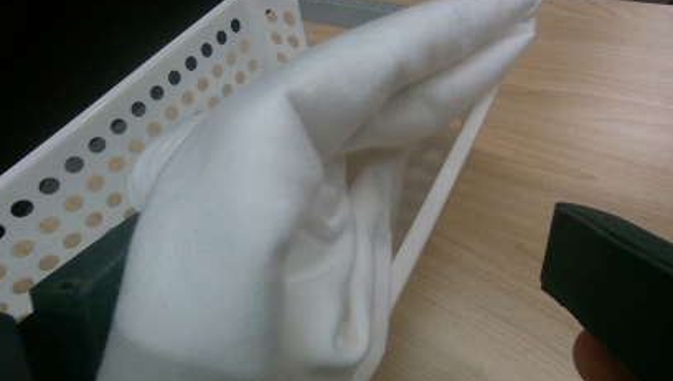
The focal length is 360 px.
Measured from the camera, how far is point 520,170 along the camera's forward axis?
20.2cm

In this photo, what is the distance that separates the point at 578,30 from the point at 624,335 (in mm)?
276

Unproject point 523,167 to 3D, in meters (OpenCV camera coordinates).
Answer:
(0.106, -0.013, 0.203)

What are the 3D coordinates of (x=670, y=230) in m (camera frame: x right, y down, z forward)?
(0.159, 0.019, 0.170)

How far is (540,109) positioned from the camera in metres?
0.226

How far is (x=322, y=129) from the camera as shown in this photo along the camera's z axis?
0.251ft

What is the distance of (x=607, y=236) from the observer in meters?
0.069

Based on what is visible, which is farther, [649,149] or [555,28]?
[555,28]

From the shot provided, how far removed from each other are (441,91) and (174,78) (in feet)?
0.522

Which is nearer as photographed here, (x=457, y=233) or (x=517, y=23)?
(x=517, y=23)

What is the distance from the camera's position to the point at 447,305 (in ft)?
0.545

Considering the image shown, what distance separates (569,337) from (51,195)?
24.0cm

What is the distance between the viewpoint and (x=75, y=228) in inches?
7.06

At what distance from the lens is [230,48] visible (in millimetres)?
227

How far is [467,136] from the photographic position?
127mm

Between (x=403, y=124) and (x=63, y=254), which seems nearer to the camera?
(x=403, y=124)

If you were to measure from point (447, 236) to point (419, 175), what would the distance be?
4.0 centimetres

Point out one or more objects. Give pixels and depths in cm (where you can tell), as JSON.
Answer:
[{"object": "basket", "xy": [111, 147], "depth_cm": 18.3}, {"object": "cloth", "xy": [259, 197]}]
